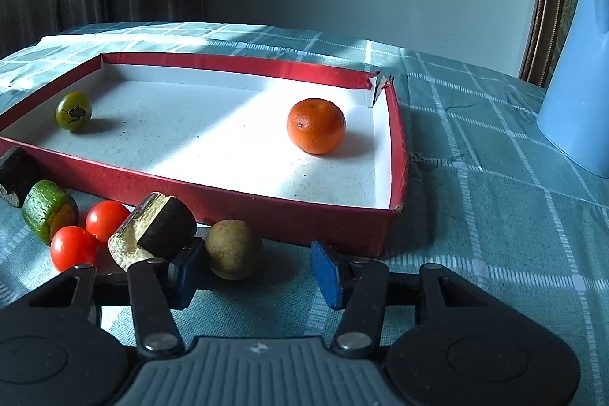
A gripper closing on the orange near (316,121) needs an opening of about 4.2 centimeters.
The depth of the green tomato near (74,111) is 24.6 centimeters.
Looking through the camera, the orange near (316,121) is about 22.5 centimeters away.
